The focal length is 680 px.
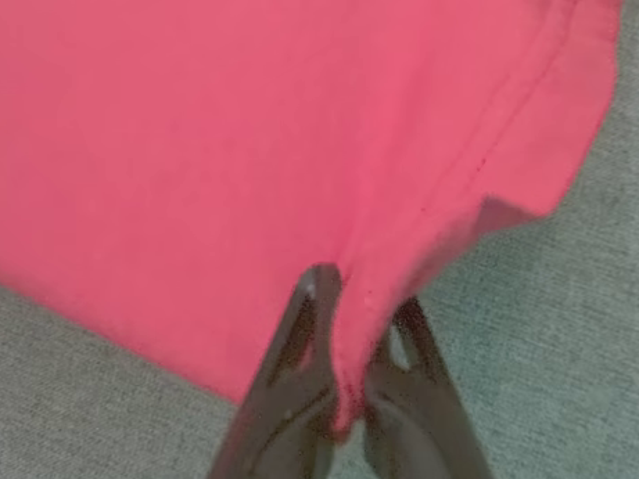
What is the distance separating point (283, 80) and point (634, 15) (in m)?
0.099

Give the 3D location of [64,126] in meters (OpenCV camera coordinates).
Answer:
(-0.060, -0.027, 0.163)

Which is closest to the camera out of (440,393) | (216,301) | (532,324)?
(440,393)

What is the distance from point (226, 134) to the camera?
159 mm

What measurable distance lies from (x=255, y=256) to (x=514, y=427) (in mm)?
74

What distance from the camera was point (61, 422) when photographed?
18.0cm

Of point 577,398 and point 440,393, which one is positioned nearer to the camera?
point 440,393

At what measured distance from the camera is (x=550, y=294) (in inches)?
6.54

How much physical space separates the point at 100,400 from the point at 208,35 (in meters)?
0.097

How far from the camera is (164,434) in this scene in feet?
0.573

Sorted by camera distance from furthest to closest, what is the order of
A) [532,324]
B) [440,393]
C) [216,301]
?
1. [532,324]
2. [216,301]
3. [440,393]

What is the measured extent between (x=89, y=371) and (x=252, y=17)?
0.100 m

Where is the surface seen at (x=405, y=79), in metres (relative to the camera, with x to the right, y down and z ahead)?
(0.020, -0.037, 0.157)

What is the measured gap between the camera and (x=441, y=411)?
7.9 centimetres

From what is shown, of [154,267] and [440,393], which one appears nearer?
[440,393]

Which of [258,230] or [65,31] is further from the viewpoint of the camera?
[65,31]

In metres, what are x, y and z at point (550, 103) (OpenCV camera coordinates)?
(0.052, -0.031, 0.151)

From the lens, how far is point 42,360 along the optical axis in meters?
0.183

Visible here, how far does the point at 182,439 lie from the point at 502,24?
129 millimetres

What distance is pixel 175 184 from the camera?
0.511 feet

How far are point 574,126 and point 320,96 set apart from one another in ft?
0.191

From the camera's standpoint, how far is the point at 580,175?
0.564ft

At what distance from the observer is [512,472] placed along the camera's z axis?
0.160m
